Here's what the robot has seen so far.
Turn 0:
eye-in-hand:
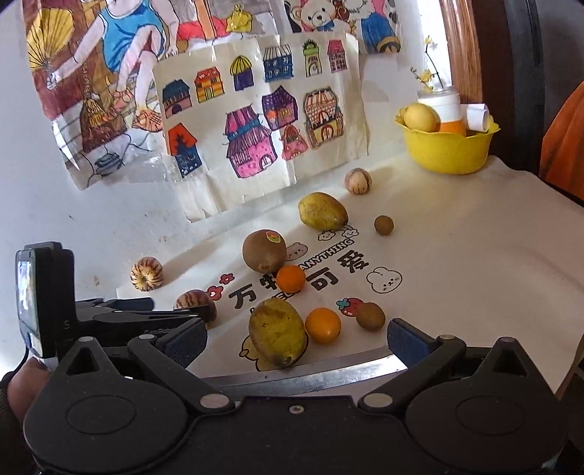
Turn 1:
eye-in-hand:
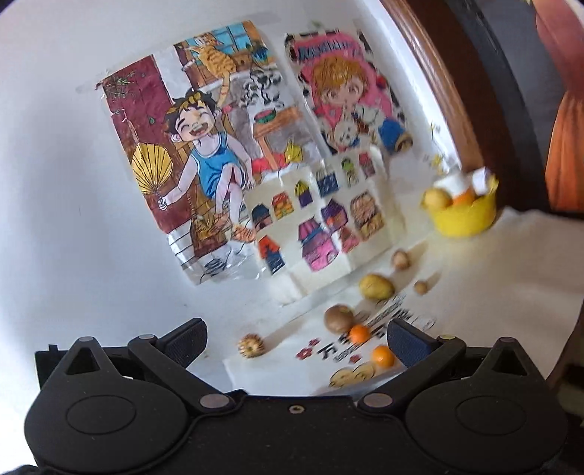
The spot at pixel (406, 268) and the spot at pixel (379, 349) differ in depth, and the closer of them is the spot at pixel (379, 349).
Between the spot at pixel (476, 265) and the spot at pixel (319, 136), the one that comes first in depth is the spot at pixel (476, 265).
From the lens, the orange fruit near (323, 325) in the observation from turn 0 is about 25 centimetres away.
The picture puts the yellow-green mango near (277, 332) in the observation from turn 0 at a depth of 23 centimetres.
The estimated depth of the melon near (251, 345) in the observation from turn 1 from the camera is 52 centimetres.
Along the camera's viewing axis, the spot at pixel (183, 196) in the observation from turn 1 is 52 centimetres out.
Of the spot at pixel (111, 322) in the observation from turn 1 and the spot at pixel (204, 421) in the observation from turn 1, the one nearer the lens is the spot at pixel (204, 421) in the observation from turn 1.
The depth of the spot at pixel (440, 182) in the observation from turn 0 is 45 centimetres.
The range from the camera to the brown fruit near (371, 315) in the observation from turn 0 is 25 centimetres.
